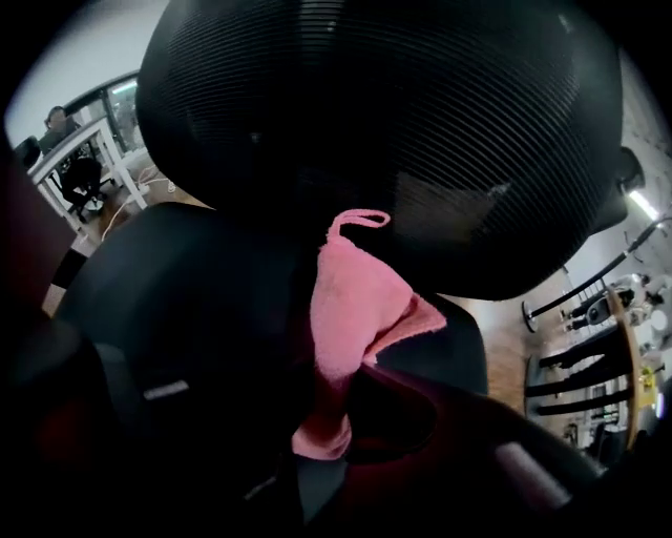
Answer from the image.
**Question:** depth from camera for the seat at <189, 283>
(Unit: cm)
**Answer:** 11.8 centimeters.

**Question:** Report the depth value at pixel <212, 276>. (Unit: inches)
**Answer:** 5.0 inches.

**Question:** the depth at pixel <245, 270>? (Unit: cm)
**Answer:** 13.7 centimeters.

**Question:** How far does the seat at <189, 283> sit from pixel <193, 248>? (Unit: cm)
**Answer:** 4.3 centimeters.

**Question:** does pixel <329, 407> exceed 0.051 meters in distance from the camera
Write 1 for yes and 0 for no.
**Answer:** 1

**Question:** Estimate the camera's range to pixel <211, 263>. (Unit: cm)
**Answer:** 13.4 centimeters.

